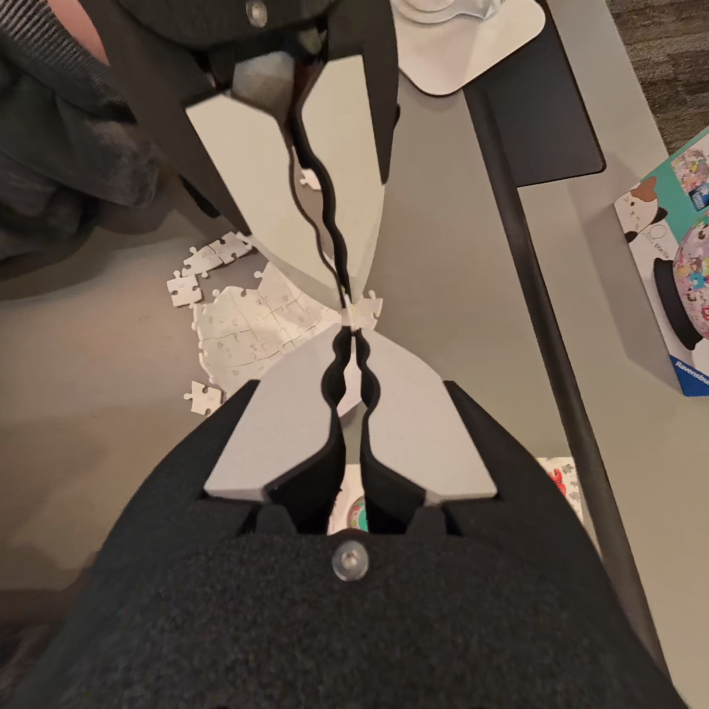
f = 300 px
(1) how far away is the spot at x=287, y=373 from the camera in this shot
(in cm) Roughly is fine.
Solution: Its depth is about 10 centimeters.
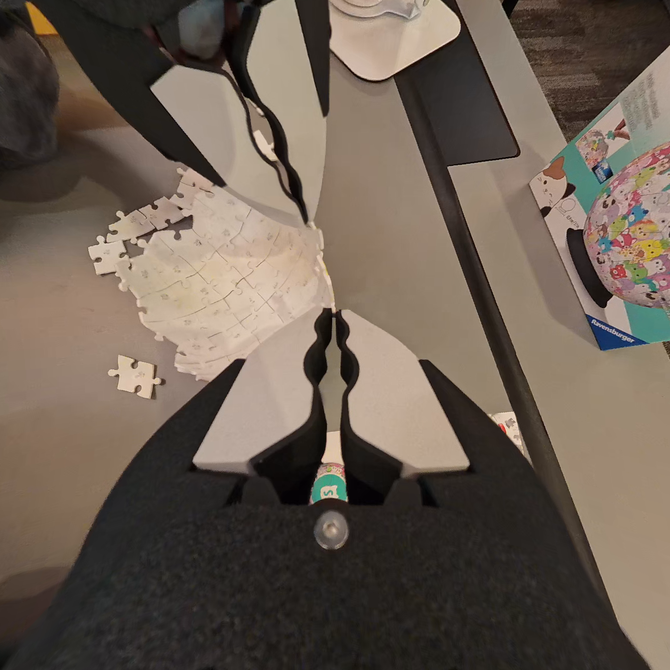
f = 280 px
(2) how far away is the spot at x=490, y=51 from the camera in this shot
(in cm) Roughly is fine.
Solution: Its depth is about 35 centimeters.
